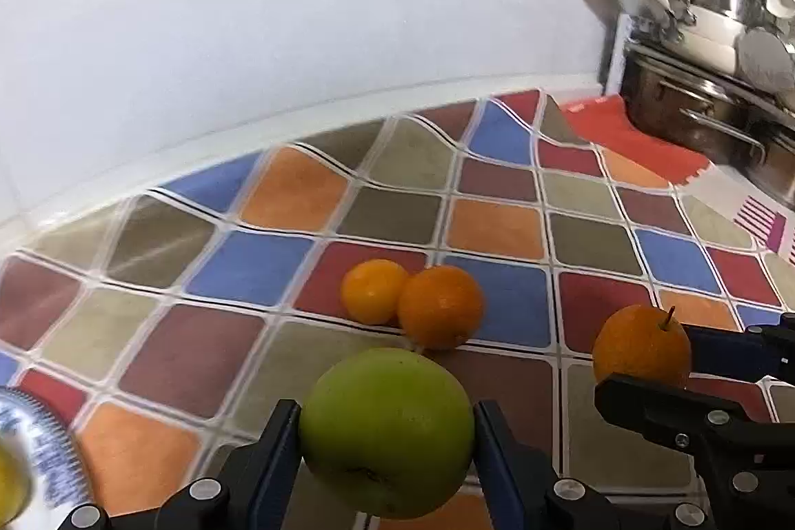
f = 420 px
(1) Suppose the image is a map with north at the bottom. Is the yellow fruit at pixel (369, 285) north of the green apple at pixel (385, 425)?
Solution: no
(2) Trimming the image from the top edge downward, which of the yellow fruit at pixel (369, 285) or the green apple stays visible longer?
Solution: the green apple
(3) Of the statements the green apple is nearer or the yellow fruit at pixel (369, 285) is nearer, regarding closeness to the lens, which one is an error?
Solution: the yellow fruit is nearer
